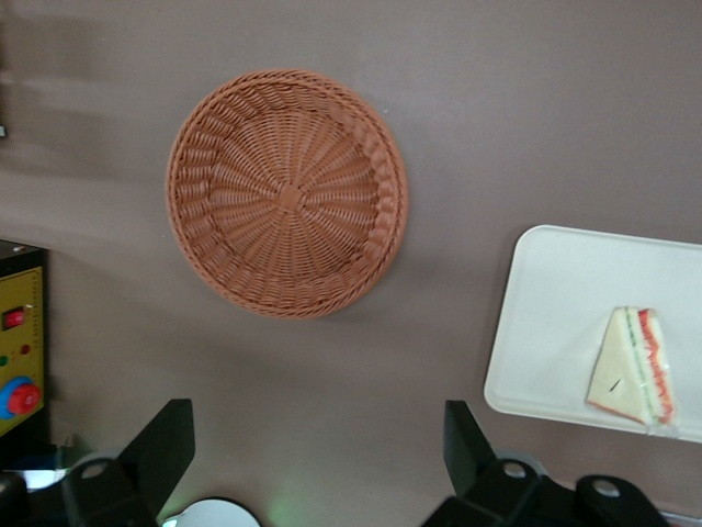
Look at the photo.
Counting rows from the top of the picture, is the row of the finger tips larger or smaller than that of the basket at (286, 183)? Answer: larger
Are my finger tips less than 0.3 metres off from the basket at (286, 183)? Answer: no
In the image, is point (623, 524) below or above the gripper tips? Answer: below
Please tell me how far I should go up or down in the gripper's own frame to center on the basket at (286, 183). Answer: up: 0.096 metres
